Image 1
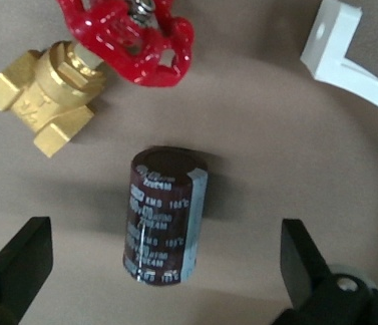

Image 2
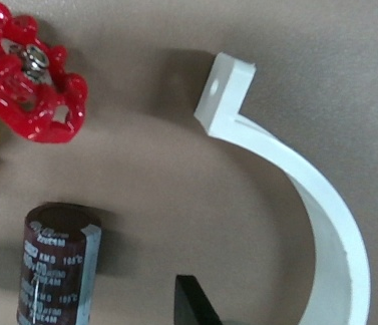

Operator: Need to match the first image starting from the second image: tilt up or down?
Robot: down
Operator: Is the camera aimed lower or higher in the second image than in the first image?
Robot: higher
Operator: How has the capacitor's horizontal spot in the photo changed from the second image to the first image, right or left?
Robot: right
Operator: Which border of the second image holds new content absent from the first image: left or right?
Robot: right
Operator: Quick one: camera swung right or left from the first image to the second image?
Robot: right
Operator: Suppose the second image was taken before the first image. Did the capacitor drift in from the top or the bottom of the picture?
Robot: the bottom
